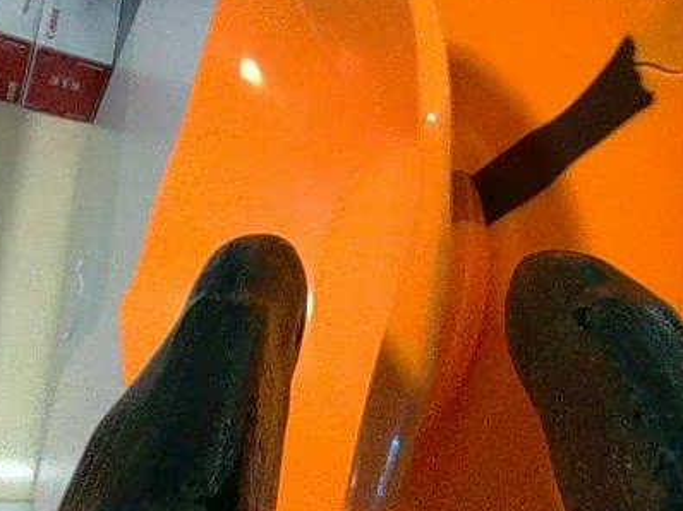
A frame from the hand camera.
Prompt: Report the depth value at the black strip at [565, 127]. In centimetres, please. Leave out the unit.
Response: 15

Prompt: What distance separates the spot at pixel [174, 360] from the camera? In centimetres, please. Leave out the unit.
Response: 7

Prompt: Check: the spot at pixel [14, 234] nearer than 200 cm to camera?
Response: yes

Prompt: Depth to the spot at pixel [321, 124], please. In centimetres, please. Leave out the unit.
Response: 24

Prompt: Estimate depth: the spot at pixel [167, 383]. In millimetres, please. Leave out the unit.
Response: 68

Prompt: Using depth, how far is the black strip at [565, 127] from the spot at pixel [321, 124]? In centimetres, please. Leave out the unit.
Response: 11

